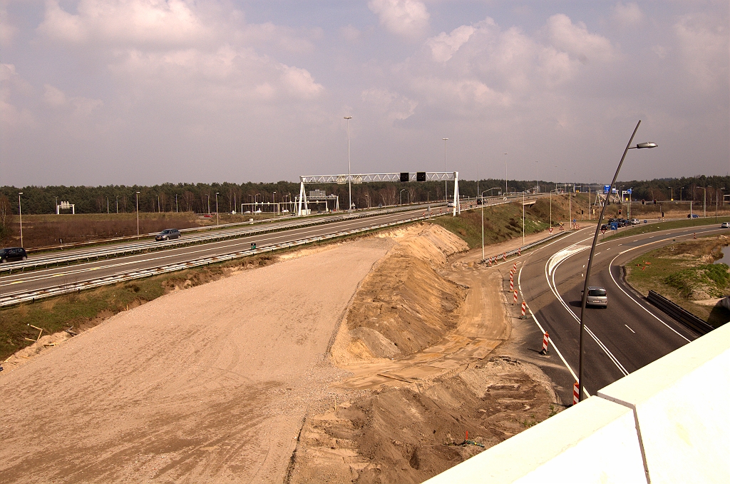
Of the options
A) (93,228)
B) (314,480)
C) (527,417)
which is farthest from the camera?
(93,228)

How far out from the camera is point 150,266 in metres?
40.5

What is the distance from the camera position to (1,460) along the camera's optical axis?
51.7 feet

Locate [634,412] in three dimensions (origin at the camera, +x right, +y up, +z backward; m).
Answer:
(2.39, -1.51, -4.48)

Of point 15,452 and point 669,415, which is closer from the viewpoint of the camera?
point 669,415

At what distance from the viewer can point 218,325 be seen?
2822cm

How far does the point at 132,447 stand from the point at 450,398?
12350 mm

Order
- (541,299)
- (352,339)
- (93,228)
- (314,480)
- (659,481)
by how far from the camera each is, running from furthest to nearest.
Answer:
(93,228), (541,299), (352,339), (314,480), (659,481)

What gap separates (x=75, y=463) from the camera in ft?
50.6

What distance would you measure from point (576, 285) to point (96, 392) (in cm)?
4086

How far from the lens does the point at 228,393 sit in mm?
20781

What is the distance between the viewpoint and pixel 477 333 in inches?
1314

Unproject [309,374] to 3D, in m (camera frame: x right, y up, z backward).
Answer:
(-2.56, -6.04, -23.09)

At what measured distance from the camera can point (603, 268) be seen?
5697 centimetres

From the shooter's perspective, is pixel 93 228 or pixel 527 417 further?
pixel 93 228

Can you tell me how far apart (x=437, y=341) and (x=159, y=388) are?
55.6ft

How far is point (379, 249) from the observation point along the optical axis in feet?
165

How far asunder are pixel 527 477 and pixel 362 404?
52.4 ft

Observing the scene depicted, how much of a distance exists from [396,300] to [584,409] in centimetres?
3004

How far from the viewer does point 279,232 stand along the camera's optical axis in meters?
63.7

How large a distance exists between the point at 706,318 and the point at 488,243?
44.5 metres

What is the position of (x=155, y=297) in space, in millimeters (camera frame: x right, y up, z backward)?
(-13580, -3574, -32688)

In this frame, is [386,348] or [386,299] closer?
[386,348]
